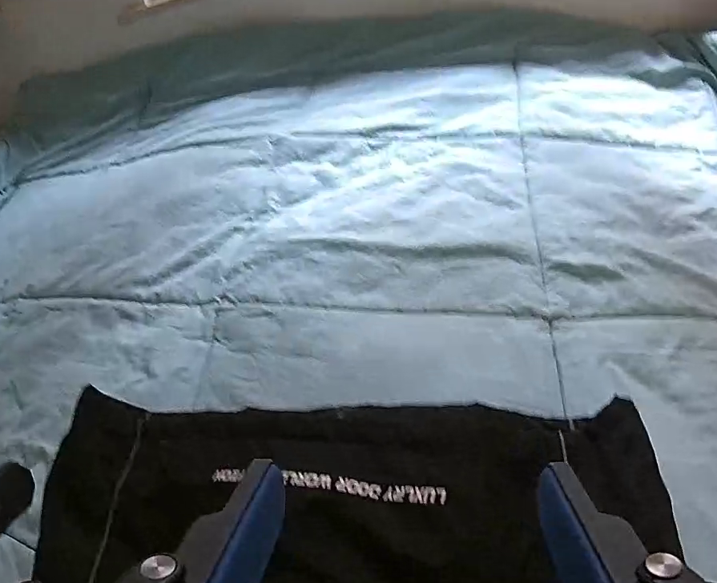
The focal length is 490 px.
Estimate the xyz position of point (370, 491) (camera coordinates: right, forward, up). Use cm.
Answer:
(0.6, 31.0, -13.2)

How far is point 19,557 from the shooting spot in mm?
387

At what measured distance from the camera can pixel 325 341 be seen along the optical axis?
51.3 cm

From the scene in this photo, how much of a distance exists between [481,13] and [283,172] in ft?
1.63

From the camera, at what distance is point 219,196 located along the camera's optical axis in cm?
69.8

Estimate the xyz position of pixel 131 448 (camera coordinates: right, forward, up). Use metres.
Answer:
(-0.208, 0.395, -0.135)

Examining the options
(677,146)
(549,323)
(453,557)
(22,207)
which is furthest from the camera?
(22,207)

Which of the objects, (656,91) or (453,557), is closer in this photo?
(453,557)

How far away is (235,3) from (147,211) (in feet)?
1.60

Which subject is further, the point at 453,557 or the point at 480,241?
the point at 480,241

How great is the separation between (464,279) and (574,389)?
0.565 ft

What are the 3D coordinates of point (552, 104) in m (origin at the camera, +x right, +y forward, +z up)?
(0.303, 0.717, 0.311)

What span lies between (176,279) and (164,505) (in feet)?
1.08

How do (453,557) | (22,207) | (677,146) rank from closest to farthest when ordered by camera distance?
(453,557)
(677,146)
(22,207)

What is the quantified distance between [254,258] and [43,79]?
3.086 ft

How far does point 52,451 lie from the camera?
463mm

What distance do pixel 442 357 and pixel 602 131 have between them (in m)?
0.47

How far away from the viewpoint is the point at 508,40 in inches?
31.34

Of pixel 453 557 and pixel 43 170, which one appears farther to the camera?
pixel 43 170

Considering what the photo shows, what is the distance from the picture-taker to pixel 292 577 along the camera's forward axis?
0.924 ft

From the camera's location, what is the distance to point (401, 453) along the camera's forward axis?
0.33m

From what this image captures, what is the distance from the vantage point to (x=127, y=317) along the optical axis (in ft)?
1.89

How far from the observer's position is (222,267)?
0.60m
